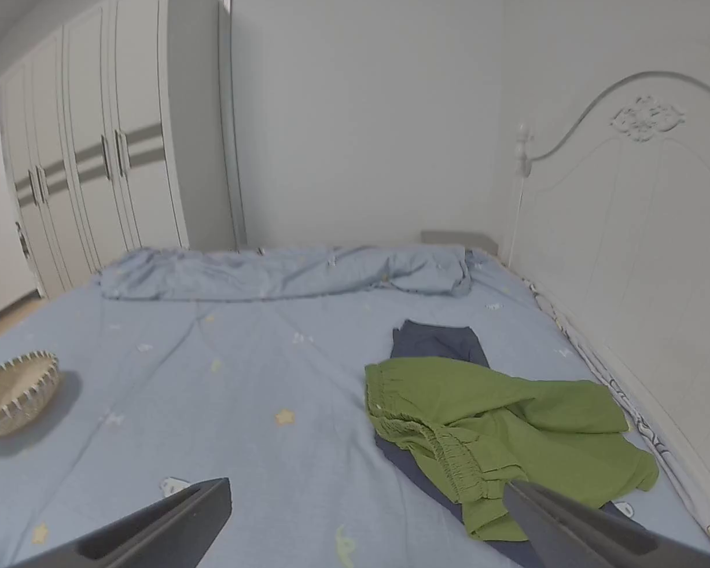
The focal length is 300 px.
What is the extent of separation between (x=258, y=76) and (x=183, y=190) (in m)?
0.828

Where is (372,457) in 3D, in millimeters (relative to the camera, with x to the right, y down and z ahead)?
(24, 236, 368)

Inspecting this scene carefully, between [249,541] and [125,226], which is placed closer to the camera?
[249,541]

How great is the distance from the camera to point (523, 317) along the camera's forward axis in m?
0.763

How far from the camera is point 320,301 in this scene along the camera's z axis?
86.4 centimetres

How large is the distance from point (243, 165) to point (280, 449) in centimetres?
179.7

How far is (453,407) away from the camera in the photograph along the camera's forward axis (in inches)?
15.50

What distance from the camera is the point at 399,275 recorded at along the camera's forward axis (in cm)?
96.3

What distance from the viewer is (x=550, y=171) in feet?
2.857

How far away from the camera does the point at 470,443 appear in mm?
287

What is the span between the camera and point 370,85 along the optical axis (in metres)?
1.562

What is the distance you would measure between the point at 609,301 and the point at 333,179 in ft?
5.031

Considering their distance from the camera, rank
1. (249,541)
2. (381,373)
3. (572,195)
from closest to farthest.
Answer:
(249,541), (381,373), (572,195)

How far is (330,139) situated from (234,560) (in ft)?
6.061

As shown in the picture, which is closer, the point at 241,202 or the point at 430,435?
the point at 430,435

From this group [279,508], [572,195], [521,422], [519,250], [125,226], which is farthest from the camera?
[125,226]

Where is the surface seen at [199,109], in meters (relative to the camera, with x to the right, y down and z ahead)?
(-0.826, -0.965, 1.442)

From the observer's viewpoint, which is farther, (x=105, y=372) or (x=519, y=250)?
(x=519, y=250)

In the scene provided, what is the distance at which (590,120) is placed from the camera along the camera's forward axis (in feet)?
2.045

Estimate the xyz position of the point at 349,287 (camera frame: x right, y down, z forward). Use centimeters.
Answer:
(-1.6, 1.0, 92.6)

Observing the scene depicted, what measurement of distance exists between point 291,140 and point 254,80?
0.436m

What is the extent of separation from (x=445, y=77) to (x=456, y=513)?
1907 millimetres

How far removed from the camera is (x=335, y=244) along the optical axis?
1874 mm
